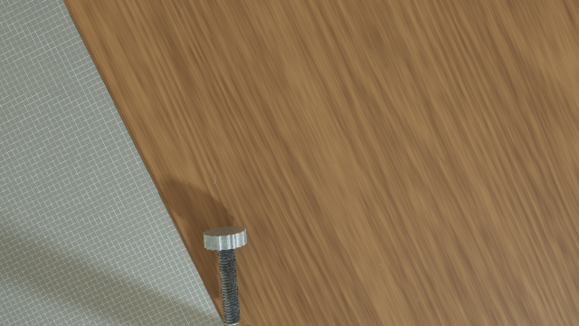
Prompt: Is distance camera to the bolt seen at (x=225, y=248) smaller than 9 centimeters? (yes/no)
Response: No

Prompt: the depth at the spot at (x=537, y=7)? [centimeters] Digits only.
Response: 14.7

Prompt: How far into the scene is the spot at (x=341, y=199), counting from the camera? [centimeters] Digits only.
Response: 15.3

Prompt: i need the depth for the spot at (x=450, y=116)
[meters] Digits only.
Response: 0.150

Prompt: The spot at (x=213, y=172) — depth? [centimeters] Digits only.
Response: 15.4

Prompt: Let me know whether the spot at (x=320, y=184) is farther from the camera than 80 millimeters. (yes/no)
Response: Yes

